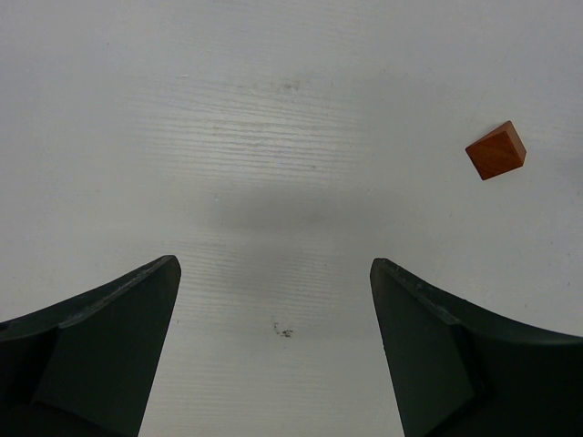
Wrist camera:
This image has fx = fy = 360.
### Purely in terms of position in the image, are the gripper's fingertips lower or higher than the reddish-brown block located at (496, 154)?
lower

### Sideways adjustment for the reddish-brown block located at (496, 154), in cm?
right: 15.7 centimetres

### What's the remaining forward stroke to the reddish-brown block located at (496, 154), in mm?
about 122 millimetres

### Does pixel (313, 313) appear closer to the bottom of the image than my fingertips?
yes

